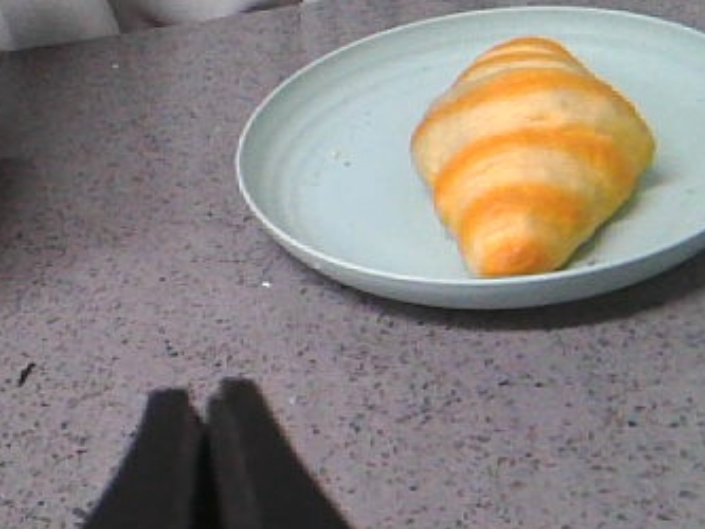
### Could you tell me whether the bread would fit into a gap 20 cm wide?
Yes.

### the depth at the pale blue plate?
43.8 cm.

### How far is the bread from where the picture was taken?
35.5 cm.

